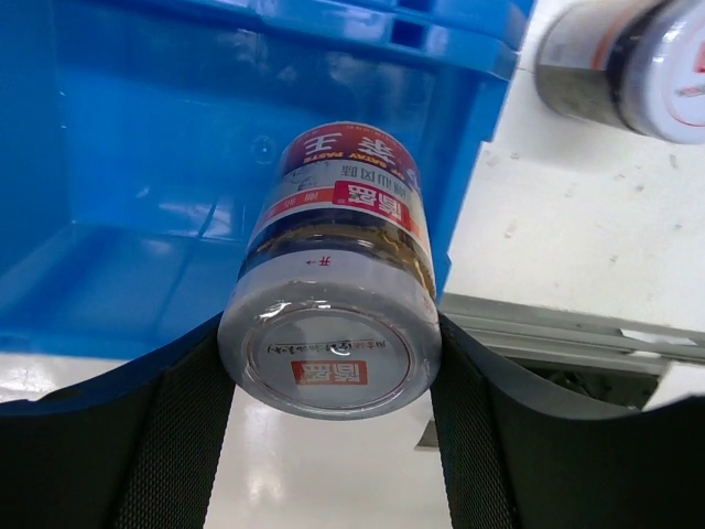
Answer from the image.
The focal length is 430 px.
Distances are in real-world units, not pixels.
Measured point to point, the point at (513,284) and the point at (550,67) are 15 cm apart.
The estimated depth of the point at (513,284) from the camera is 32 cm.
By my estimate, the point at (478,468) is 9 cm from the camera.
The point at (393,229) sits 12 cm from the camera.
Seen from the camera, the point at (550,67) lies at a depth of 24 cm.
